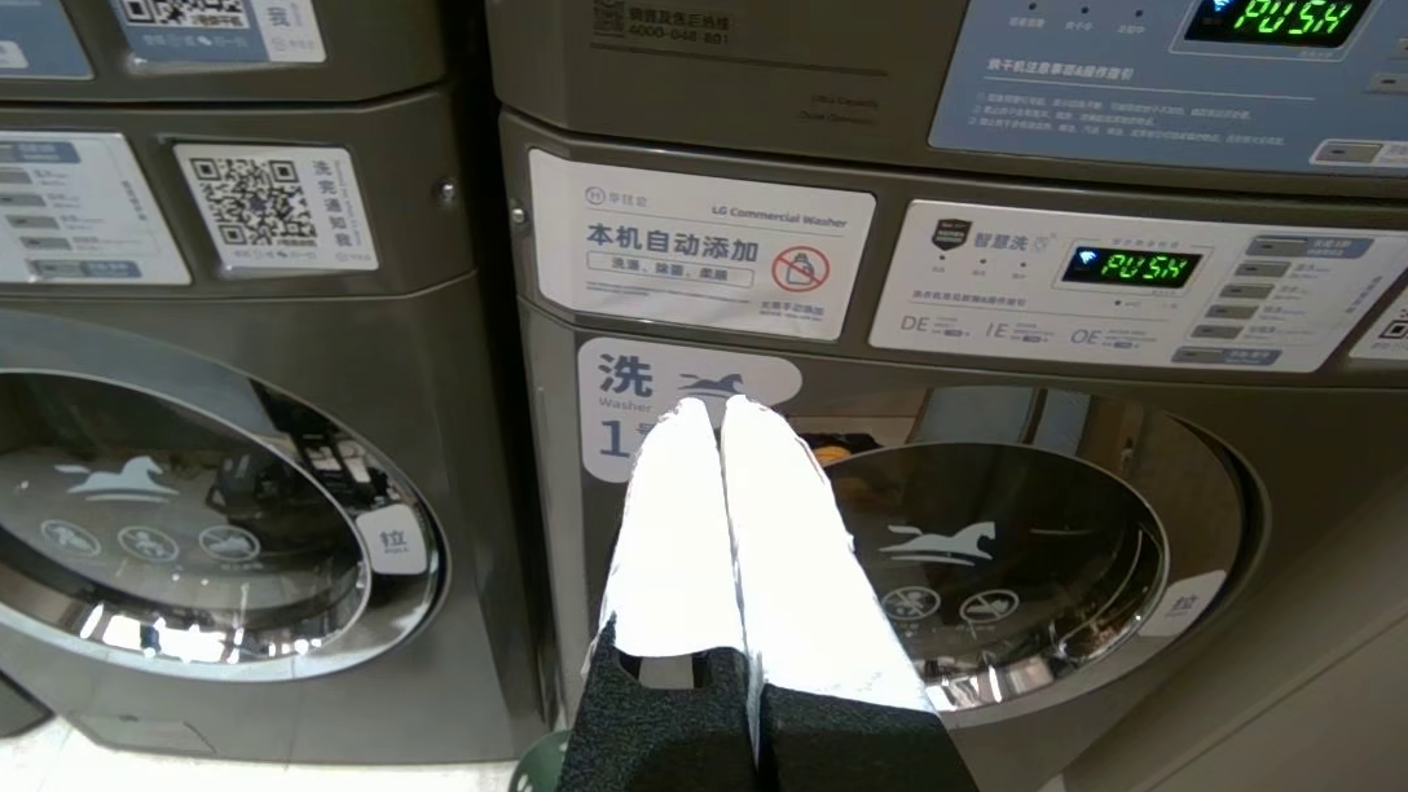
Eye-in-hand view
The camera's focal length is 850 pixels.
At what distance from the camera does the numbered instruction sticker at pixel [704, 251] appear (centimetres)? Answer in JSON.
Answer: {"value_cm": 49.1}
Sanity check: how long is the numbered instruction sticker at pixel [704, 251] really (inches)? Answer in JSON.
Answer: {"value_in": 7.5}
